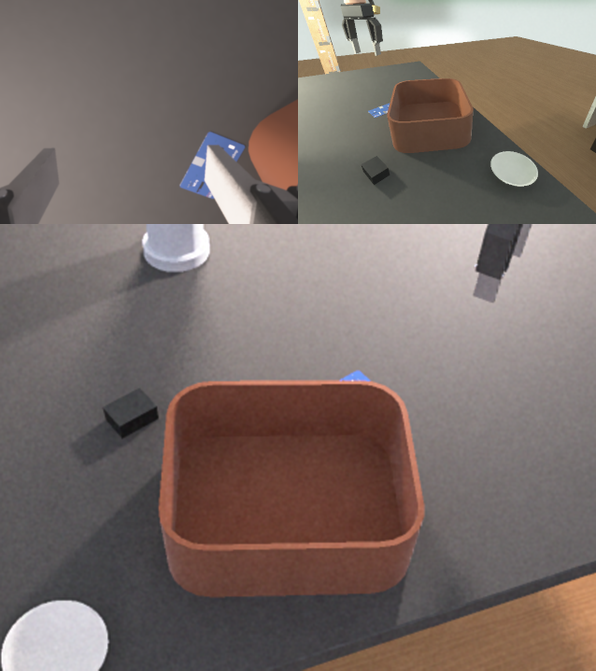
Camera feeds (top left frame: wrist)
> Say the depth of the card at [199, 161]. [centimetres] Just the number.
30.4
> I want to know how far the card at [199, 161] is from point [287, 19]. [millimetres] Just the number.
193
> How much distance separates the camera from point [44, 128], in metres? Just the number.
0.271
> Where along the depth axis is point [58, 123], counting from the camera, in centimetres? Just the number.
27.1
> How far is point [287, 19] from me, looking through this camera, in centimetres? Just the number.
26.5
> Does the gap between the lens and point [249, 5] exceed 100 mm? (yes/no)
yes
